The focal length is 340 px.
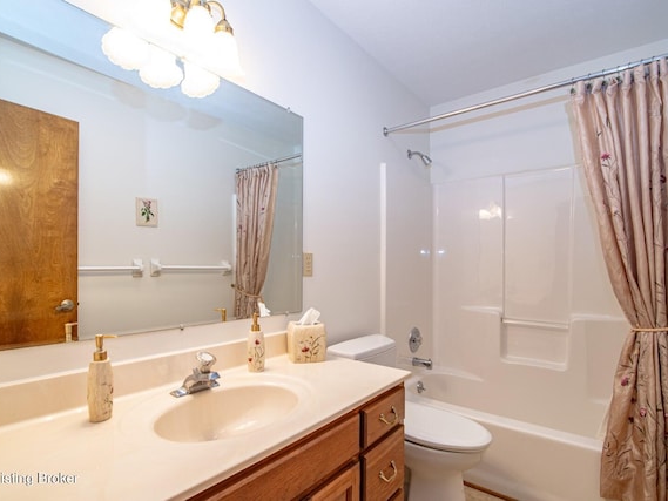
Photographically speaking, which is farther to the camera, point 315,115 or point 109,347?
point 315,115

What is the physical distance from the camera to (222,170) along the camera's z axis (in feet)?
3.95

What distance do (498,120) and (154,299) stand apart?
2427mm

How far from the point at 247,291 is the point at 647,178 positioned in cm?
185

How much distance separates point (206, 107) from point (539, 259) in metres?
2.17

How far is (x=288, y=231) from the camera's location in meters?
1.46

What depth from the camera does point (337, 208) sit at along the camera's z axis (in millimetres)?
1696

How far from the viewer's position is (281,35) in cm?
139

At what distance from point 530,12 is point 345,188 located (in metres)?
1.18

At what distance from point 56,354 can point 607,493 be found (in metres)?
2.17

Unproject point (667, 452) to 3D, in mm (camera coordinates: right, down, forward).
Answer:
(1393, 846, 1470)

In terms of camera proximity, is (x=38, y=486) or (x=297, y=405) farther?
(x=297, y=405)

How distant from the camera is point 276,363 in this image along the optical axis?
1.23 meters

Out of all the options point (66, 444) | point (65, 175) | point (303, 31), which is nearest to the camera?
point (66, 444)

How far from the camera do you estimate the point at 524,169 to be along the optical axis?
7.57 ft

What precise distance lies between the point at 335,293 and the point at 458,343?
1300 mm

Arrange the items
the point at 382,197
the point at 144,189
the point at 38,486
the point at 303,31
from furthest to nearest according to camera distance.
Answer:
the point at 382,197 → the point at 303,31 → the point at 144,189 → the point at 38,486

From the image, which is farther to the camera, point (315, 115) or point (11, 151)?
point (315, 115)

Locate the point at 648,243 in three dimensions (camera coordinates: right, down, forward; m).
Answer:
(1.41, -0.03, 1.57)

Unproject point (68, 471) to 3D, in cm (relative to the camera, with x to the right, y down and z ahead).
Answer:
(-46, 38, 56)

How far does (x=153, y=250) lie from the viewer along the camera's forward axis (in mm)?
1009

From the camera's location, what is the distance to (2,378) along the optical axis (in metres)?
0.72

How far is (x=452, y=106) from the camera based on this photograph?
256 cm
